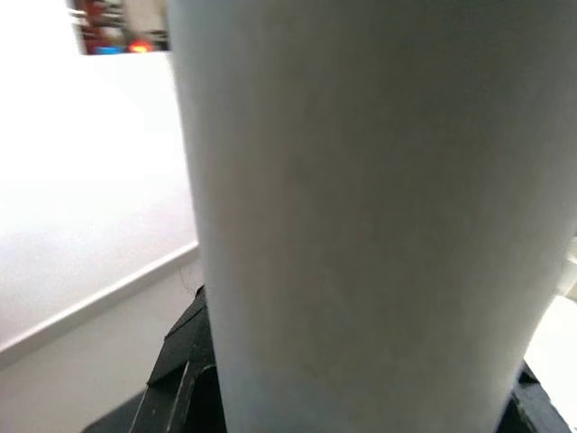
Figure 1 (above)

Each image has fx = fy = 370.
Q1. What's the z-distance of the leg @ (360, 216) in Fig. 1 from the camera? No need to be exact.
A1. 0.04 meters

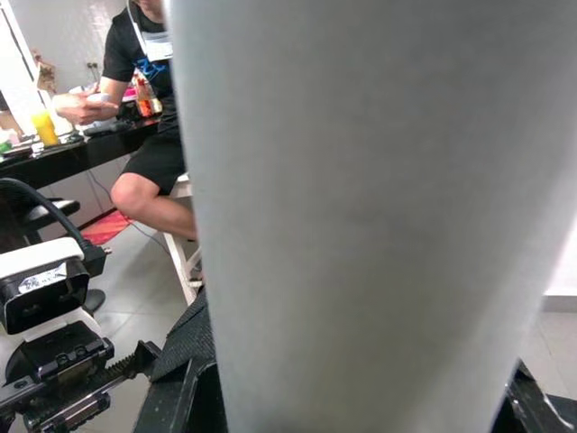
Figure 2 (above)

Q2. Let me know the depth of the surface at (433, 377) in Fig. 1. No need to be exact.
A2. 0.05 meters

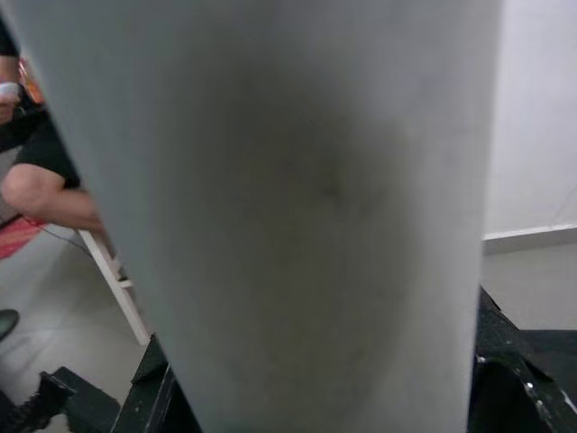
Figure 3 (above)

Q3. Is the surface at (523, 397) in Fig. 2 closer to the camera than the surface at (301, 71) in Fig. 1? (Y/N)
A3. N

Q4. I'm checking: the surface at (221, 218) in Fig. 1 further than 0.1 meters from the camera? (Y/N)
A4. N

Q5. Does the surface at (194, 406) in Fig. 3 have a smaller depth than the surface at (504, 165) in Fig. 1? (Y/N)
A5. N

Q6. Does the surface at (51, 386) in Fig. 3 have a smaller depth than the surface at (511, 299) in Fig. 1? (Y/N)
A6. N

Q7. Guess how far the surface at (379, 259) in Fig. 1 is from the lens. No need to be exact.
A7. 0.05 meters

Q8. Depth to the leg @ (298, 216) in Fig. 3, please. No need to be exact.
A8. 0.05 meters

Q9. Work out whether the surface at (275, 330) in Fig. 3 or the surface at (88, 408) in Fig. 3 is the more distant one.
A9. the surface at (88, 408) in Fig. 3

